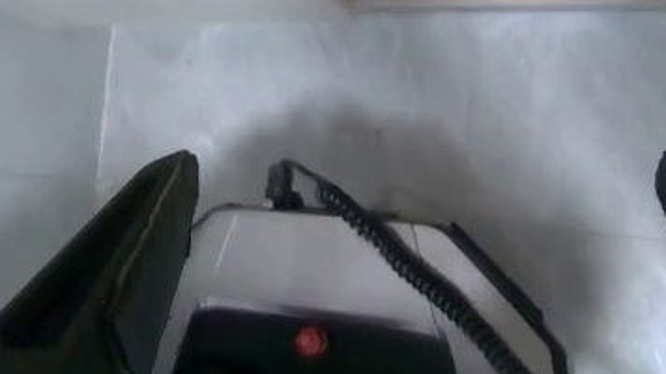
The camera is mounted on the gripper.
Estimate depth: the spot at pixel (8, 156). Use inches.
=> 32.3
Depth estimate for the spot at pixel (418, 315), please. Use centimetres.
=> 54.3
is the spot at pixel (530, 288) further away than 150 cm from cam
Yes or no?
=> No.
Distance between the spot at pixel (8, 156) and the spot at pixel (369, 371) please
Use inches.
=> 21.8
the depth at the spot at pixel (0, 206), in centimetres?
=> 81.9
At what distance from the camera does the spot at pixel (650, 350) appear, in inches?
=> 26.9
